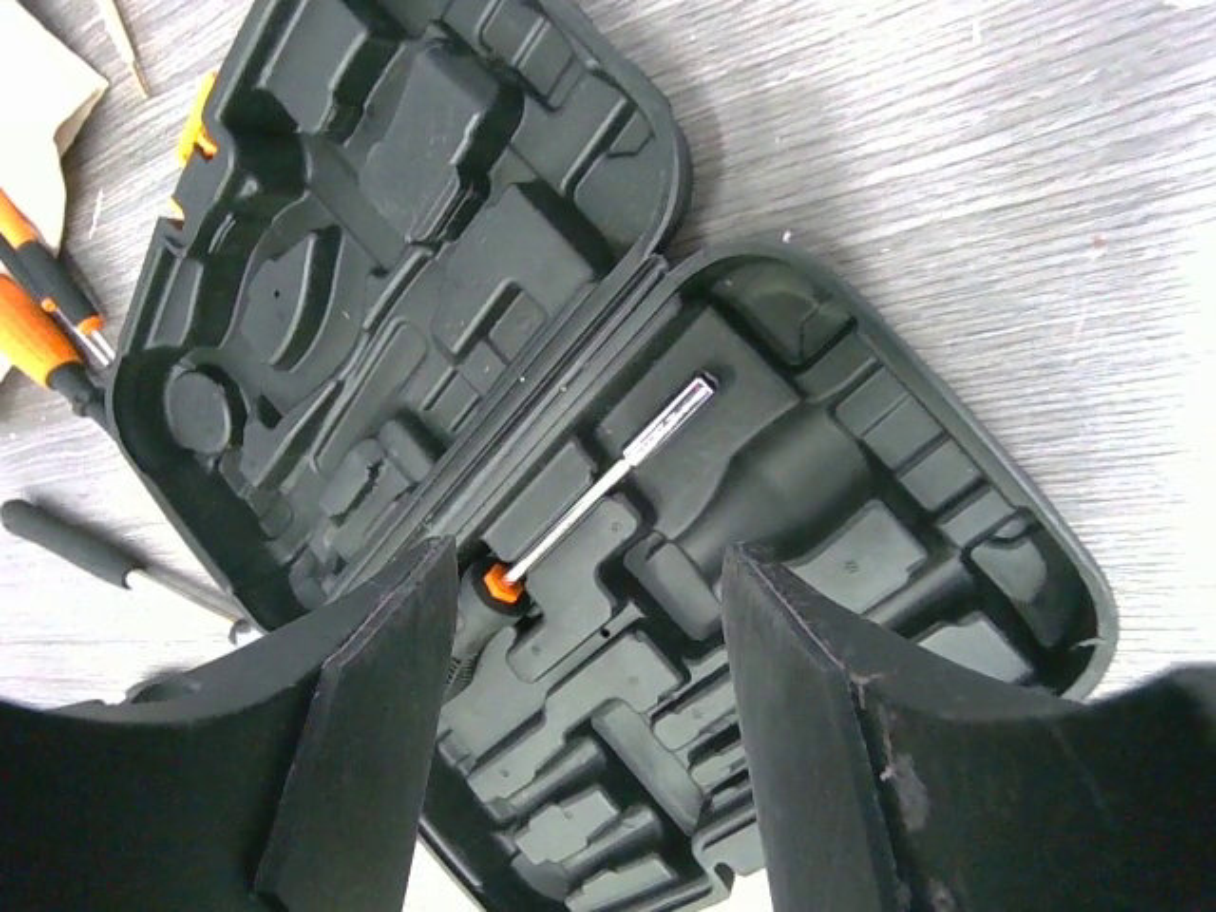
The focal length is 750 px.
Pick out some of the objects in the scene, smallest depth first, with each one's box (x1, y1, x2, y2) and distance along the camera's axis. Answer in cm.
- black handled screwdriver: [446, 374, 718, 699]; 25.0 cm
- black plastic tool case: [112, 0, 1113, 910]; 25.4 cm
- orange and black screwdriver: [0, 190, 114, 367]; 33.5 cm
- orange and black screwdriver: [0, 276, 104, 428]; 34.6 cm
- black handled screwdriver: [0, 500, 260, 644]; 37.7 cm

